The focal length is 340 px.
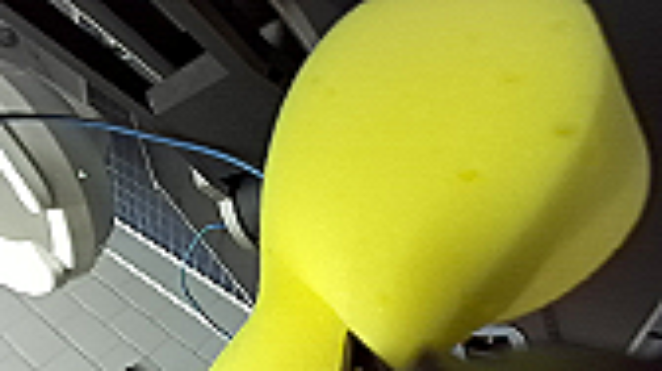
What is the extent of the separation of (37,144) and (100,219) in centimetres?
13.0

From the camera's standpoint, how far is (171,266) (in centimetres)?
106.0

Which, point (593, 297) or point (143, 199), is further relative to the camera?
point (143, 199)

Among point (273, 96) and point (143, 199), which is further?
point (143, 199)

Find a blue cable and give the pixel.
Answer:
(187, 148)

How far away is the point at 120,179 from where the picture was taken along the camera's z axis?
1.096 metres

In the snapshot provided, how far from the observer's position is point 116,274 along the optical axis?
101.1cm

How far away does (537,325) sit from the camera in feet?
0.918

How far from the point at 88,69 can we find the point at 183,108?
0.184 ft

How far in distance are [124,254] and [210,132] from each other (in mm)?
1028

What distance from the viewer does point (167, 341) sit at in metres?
0.873

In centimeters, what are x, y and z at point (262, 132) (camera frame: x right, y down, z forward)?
(-3.8, -3.6, 22.3)

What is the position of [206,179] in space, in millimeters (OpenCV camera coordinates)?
(-95, -7, 285)

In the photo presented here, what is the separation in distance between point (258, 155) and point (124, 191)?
1051mm

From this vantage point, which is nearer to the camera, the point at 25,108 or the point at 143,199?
the point at 25,108

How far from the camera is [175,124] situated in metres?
0.231

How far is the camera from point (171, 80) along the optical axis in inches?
8.09

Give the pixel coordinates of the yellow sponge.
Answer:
(443, 179)

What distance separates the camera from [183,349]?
86.1 cm
